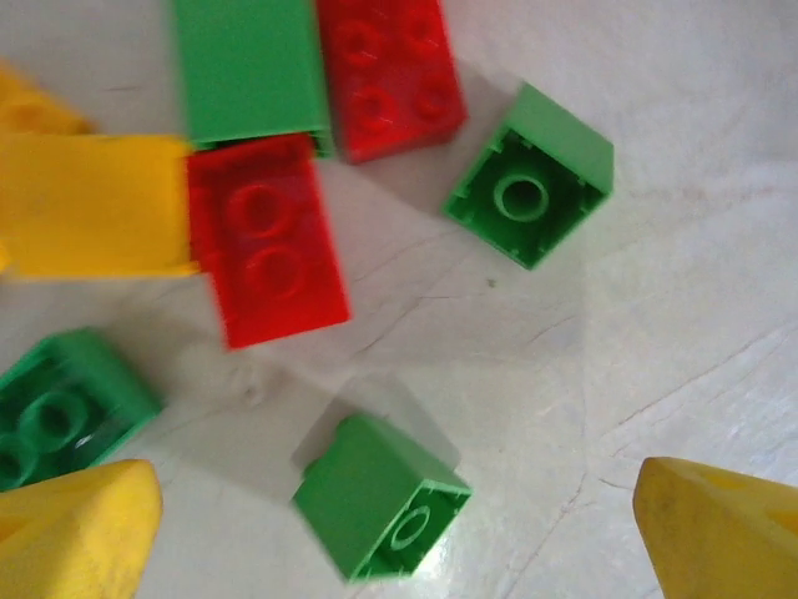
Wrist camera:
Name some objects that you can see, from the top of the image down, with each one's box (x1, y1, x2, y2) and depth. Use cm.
- red toy block: [317, 0, 466, 162]; 12.1 cm
- green toy block: [172, 0, 333, 156]; 10.9 cm
- yellow toy block: [0, 60, 92, 135]; 12.5 cm
- green toy block: [444, 84, 613, 268]; 12.3 cm
- yellow toy block: [0, 134, 197, 278]; 10.8 cm
- red toy block: [188, 135, 350, 348]; 12.1 cm
- green toy block: [0, 328, 162, 490]; 12.1 cm
- green toy block: [293, 414, 471, 582]; 12.1 cm

